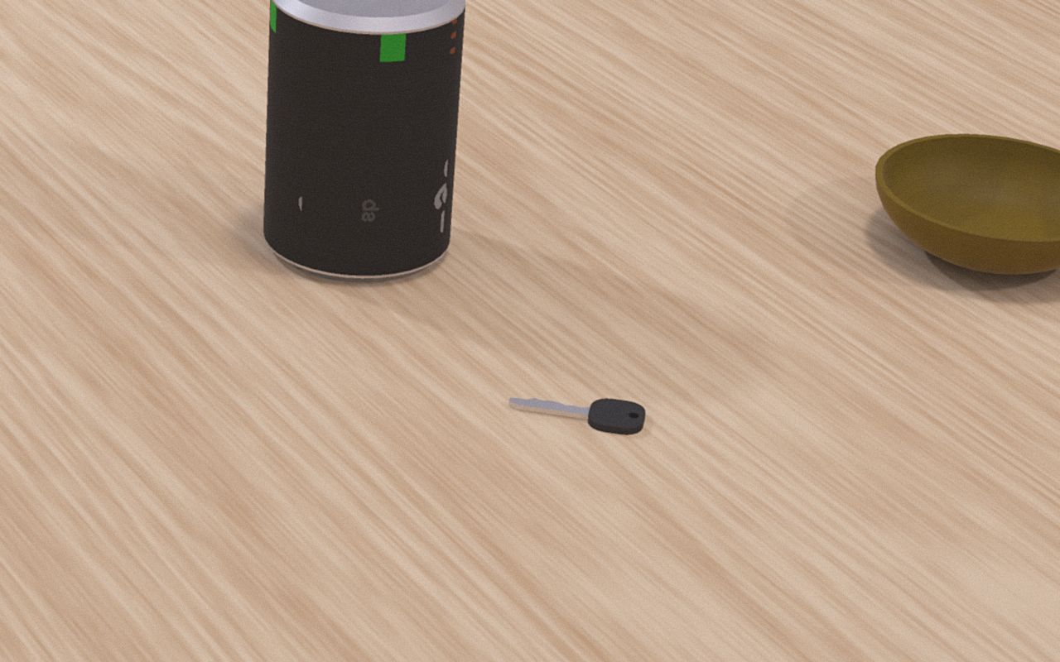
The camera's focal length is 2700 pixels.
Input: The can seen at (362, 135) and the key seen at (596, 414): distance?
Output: approximately 14.3 cm
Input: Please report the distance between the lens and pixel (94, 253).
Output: approximately 105.2 cm
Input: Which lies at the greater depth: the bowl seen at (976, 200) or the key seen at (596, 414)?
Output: the bowl
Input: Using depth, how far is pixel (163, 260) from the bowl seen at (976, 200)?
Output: approximately 34.4 cm
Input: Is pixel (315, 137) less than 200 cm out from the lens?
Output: yes
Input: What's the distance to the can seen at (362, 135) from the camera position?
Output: approximately 101.3 cm
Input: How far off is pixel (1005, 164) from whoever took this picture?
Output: approximately 114.5 cm
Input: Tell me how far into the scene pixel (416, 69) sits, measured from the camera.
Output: approximately 100.7 cm
